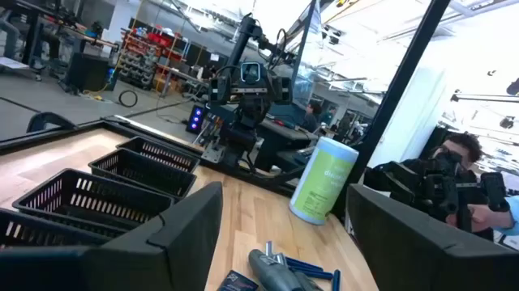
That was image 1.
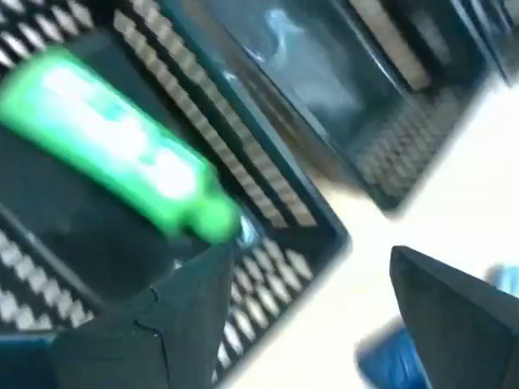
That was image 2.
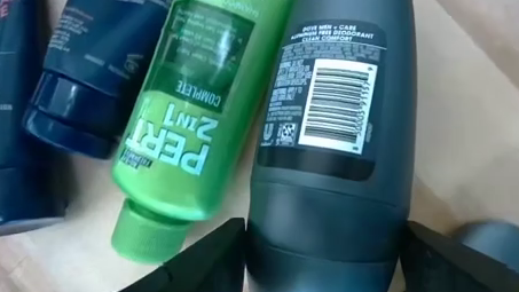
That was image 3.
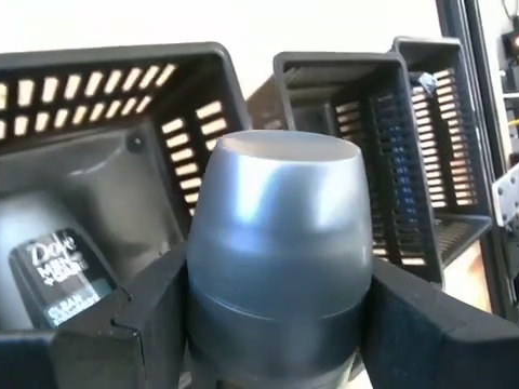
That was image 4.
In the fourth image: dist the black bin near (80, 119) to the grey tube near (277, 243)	0.11m
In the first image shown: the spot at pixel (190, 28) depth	4.56m
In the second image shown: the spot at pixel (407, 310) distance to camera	0.09m
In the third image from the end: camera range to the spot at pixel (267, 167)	0.15m
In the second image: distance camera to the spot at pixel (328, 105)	0.20m
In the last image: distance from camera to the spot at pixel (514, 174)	0.46m
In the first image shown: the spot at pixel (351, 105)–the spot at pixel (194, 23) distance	3.11m
